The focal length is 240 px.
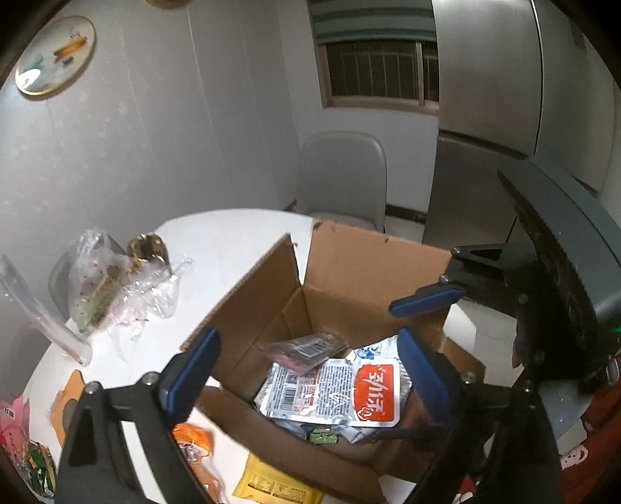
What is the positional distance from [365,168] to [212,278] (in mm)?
756

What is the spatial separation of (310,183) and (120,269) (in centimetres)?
87.9

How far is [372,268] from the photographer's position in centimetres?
20.9

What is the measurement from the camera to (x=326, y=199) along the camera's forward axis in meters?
1.075

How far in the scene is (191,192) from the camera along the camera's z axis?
3.695 ft

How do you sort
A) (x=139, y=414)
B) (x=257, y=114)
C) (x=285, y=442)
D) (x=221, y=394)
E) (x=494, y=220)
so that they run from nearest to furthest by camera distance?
(x=139, y=414)
(x=285, y=442)
(x=221, y=394)
(x=494, y=220)
(x=257, y=114)

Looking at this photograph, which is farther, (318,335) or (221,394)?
(318,335)

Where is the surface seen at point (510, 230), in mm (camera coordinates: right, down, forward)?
(886, -137, 754)

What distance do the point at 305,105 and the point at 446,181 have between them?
1283mm

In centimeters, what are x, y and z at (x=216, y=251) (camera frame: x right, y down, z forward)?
(-21.0, -2.5, 50.9)

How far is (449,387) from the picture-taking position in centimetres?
6.7

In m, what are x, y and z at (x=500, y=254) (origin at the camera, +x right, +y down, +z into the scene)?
(0.130, -0.005, 0.123)

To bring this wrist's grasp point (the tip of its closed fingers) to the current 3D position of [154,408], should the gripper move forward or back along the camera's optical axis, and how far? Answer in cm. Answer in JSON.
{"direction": "back", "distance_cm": 7.6}

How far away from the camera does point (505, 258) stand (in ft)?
0.385

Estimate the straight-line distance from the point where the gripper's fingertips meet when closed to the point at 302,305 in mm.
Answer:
127

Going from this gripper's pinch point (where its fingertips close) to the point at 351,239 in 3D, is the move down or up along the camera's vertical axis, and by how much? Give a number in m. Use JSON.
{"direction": "up", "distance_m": 0.056}

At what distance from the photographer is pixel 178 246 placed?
55.0 cm

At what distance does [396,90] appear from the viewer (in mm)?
1256

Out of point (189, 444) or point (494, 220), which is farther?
point (494, 220)

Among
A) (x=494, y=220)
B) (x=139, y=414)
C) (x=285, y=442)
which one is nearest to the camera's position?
(x=139, y=414)

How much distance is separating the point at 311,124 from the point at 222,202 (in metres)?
0.953

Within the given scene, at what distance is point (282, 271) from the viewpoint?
20.5cm

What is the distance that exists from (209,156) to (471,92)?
4.236 feet

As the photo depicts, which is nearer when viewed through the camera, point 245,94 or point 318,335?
point 318,335

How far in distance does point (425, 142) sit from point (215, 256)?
156.5 cm

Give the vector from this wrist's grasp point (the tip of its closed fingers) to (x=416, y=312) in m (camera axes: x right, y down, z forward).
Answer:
(0.078, 0.002, 0.026)

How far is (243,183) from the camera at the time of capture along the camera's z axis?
1.441 meters
